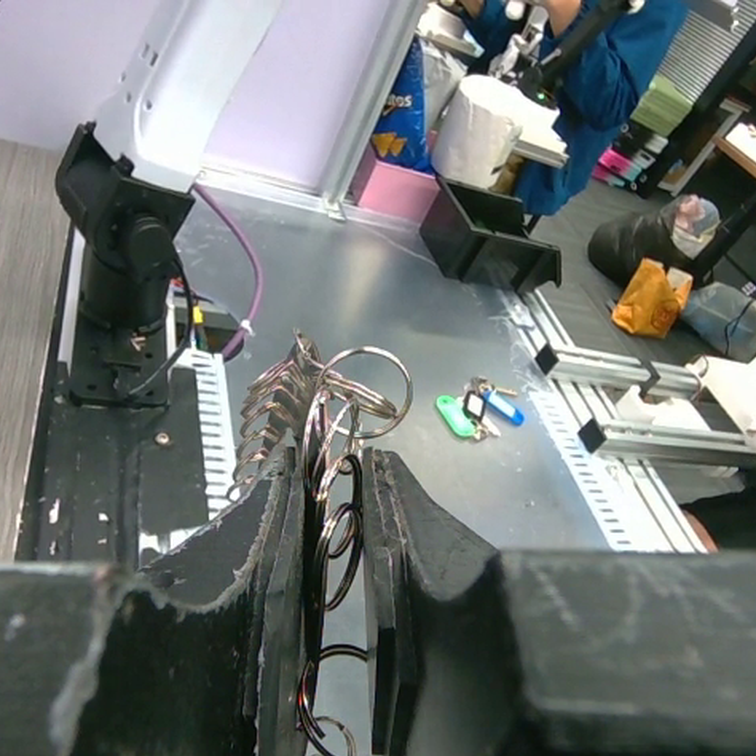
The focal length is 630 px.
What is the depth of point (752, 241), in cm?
331.9
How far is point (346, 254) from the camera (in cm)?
73.6
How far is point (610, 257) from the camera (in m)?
3.154
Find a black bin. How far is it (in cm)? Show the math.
Position in the image: (488, 235)
Endpoints: (425, 222), (561, 259)
Apparent size = √((561 − 425)² + (259 − 222)²) = 141 px
Physical size ≈ 17.8 cm
Depth = focal length × physical size ÷ apparent size = 630 × 17.8 ÷ 141 = 79.5 cm
